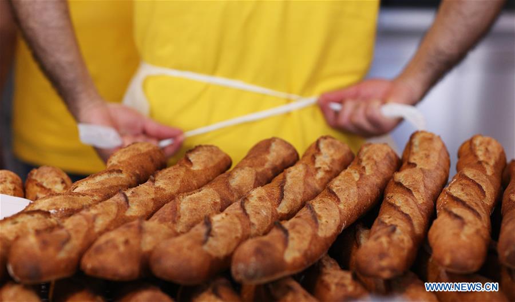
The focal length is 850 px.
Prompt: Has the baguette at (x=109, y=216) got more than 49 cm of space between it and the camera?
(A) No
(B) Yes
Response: B

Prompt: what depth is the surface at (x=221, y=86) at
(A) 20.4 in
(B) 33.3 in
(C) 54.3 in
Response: C

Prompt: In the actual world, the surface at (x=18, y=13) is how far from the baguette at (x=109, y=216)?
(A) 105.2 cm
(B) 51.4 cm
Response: B

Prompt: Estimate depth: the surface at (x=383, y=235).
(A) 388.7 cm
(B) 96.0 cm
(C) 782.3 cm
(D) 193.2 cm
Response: B

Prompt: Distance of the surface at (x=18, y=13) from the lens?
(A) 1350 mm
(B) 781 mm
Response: A

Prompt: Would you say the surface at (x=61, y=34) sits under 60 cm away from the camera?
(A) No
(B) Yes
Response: A

